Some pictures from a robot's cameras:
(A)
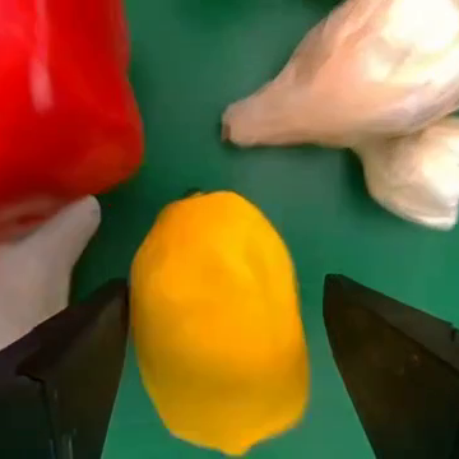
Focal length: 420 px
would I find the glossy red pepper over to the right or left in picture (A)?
left
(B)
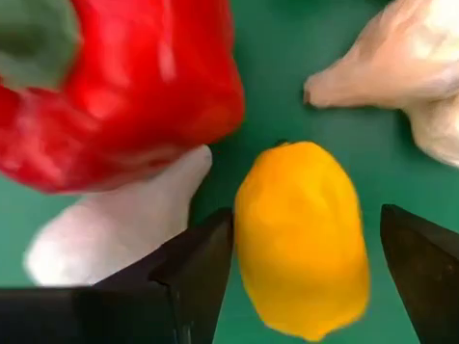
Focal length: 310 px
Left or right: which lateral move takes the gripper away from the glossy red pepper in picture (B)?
right
